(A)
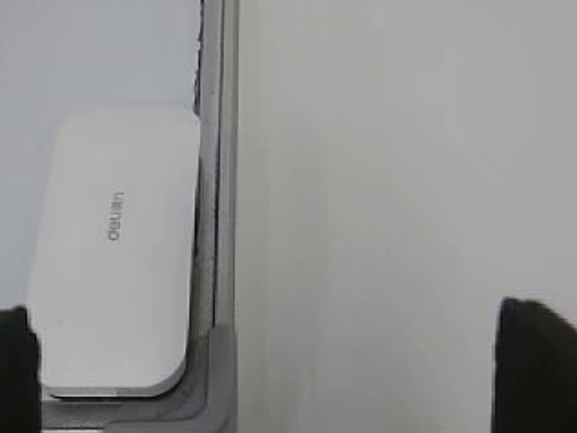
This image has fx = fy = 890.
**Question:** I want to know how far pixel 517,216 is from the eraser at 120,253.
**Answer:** 17.8 centimeters

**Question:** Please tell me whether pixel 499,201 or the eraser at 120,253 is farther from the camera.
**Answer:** Pixel 499,201

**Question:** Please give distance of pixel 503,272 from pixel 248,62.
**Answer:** 16.4 centimeters

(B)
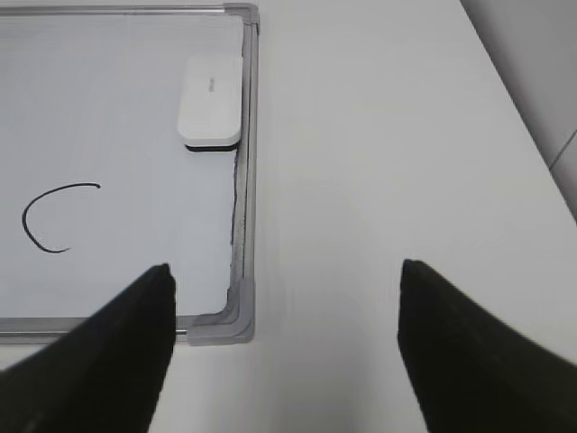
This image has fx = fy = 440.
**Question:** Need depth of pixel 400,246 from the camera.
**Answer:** 39.0 centimeters

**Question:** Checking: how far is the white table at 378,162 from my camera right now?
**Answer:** 44.6 centimeters

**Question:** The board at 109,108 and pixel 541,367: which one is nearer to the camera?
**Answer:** Pixel 541,367

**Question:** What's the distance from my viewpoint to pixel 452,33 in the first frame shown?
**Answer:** 46.5 centimeters

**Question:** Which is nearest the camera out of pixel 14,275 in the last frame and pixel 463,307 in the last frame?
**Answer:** Pixel 463,307 in the last frame

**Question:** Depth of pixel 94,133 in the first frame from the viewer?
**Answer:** 38.2 centimeters

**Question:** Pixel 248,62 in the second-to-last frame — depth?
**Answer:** 44.9 centimeters

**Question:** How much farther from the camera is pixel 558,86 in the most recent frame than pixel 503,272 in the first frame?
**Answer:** 7.0 centimeters

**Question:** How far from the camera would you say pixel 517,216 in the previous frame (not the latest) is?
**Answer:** 40.2 centimeters

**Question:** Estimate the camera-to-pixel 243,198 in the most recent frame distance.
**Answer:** 40.6 centimeters

